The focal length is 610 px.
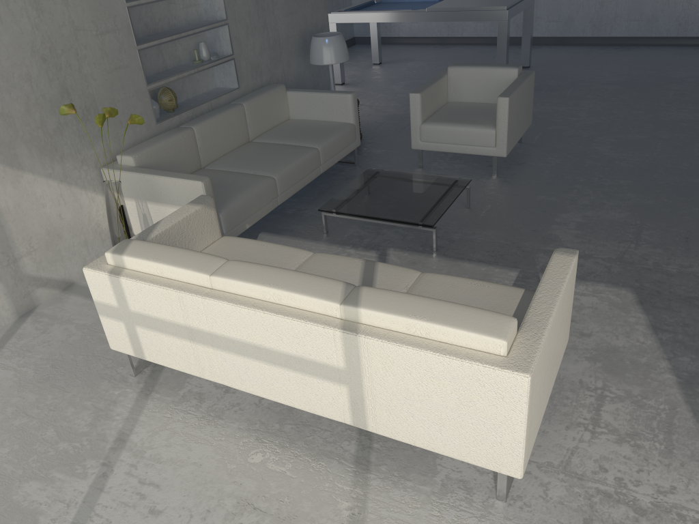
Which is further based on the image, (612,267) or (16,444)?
(612,267)

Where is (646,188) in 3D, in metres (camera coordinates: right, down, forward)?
(2.02, -0.50, 4.12)

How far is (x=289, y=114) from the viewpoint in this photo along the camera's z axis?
16.4ft

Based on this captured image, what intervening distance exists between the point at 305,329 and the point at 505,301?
33.9 inches

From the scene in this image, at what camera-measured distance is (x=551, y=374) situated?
86.1 inches

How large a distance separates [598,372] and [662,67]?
18.1ft

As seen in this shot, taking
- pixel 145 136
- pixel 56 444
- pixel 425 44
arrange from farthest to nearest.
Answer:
pixel 425 44 > pixel 145 136 > pixel 56 444

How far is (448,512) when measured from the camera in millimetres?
2057

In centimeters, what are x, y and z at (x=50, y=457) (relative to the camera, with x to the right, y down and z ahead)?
(-121, 79, 244)

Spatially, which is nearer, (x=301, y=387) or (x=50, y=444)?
(x=301, y=387)

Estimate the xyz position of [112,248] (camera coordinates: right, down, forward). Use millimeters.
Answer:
(-1007, -56, 2569)

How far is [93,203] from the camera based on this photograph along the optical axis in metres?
3.70

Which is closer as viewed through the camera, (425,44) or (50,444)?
(50,444)

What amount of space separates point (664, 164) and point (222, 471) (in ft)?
12.6

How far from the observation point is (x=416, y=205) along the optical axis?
3.77 metres

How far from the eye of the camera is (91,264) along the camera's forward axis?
2.59 metres

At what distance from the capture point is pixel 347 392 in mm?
2153

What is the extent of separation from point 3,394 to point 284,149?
2.37m

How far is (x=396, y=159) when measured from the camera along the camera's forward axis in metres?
5.00

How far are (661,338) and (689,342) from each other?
115 millimetres

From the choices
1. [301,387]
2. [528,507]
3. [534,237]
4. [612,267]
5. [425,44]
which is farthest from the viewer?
[425,44]

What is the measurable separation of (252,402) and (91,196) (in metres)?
1.87

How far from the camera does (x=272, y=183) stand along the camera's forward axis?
3.90 meters
